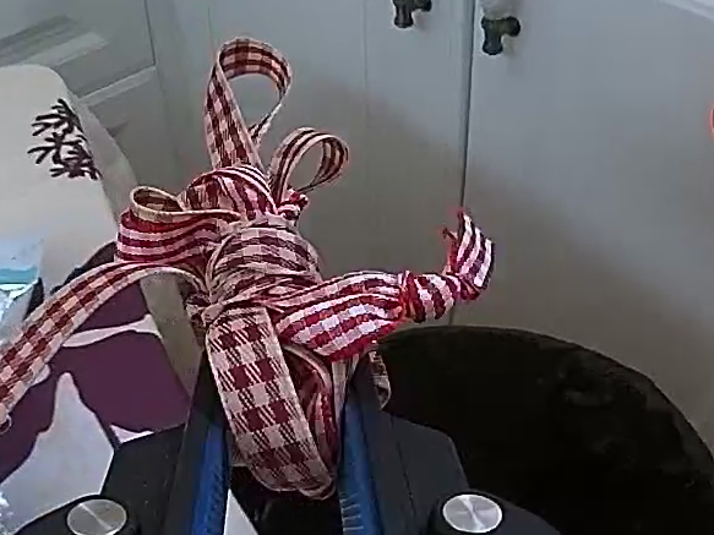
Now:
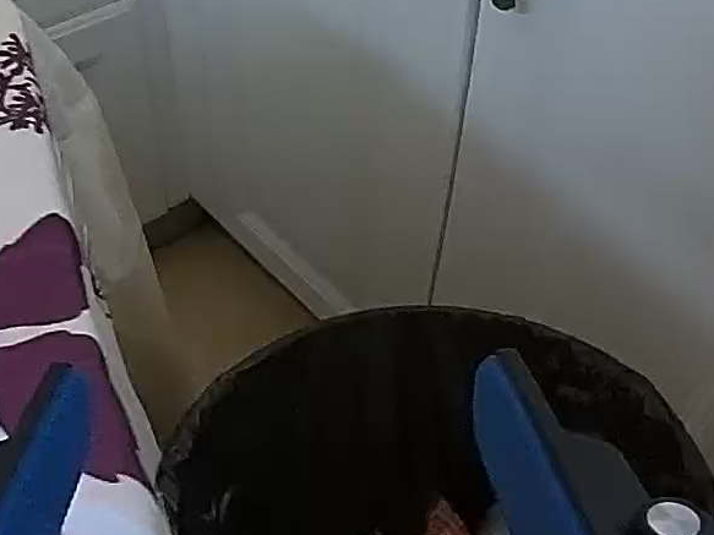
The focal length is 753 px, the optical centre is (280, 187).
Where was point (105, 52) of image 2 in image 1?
[131, 118]
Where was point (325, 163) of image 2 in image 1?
[342, 212]
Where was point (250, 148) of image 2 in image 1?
hidden
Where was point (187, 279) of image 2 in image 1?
hidden
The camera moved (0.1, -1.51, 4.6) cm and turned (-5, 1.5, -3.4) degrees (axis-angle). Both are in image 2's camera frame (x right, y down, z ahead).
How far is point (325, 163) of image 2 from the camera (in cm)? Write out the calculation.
In image 1: (342, 212)
Lens distortion: small
Without the rotation = (342, 212) rotated by (5, -1.5, 3.4) degrees = (323, 149)
Shift in y = 149 − 163 = -14 px
Pixels from centre = 149 − 187 = -38 px
Depth = (focal length × move down − pixels from centre × move ahead) ÷ shift = (753 × (-1.51) − (-38) × 4.6) ÷ (-14) = (-1137.03 − (-174.8)) ÷ (-14) = -962.23 ÷ (-14) = 68.7 cm
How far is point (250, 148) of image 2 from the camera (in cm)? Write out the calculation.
In image 1: hidden, so can't triangulate
Depth ≈ 79.3 cm
